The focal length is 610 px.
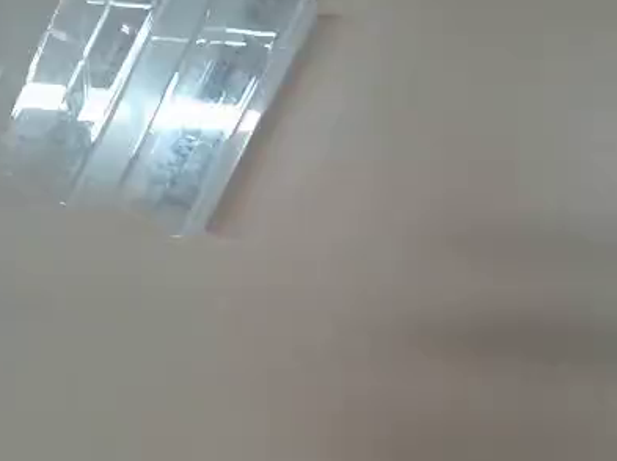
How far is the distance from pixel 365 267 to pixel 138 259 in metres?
0.224

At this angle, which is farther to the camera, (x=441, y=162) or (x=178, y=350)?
(x=178, y=350)

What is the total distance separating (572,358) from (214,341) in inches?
14.29

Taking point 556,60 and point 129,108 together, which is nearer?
point 556,60

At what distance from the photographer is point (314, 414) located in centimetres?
61.5

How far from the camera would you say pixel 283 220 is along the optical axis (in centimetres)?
60.3

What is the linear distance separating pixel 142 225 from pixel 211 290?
9.2 cm

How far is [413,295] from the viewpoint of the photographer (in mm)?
596

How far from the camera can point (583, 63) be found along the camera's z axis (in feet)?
1.848

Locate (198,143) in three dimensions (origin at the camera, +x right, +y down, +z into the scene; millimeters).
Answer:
(-102, -81, 601)

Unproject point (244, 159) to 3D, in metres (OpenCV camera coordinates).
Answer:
(-0.060, -0.067, 0.602)

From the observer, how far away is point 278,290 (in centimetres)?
60.9

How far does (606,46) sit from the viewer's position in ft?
1.836

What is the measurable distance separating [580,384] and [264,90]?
0.427 meters

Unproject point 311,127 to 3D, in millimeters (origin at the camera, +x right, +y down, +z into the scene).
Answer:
(4, -96, 594)

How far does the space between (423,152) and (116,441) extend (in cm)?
43.2

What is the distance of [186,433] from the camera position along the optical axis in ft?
2.070

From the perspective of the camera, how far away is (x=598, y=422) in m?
0.585

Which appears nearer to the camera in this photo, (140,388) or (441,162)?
(441,162)

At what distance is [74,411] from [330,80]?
42.5 cm

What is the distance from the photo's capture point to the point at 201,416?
628 millimetres
